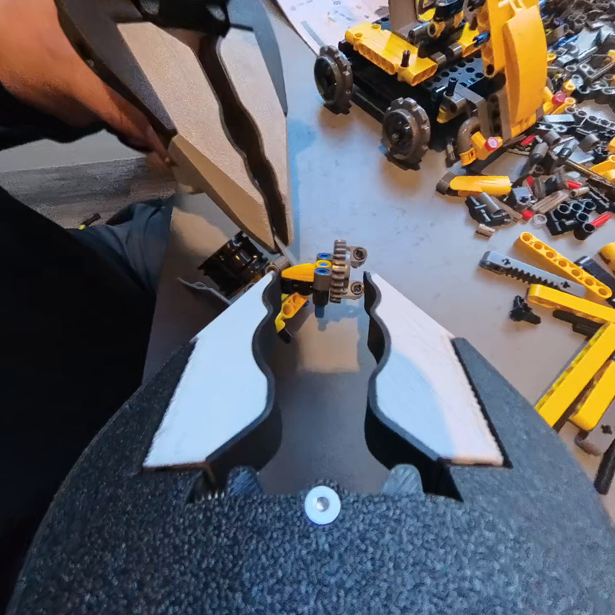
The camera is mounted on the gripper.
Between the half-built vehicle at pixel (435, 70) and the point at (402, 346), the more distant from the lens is the half-built vehicle at pixel (435, 70).
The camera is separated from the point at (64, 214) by 119.2 cm.
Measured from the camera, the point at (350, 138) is 23.7 cm away.
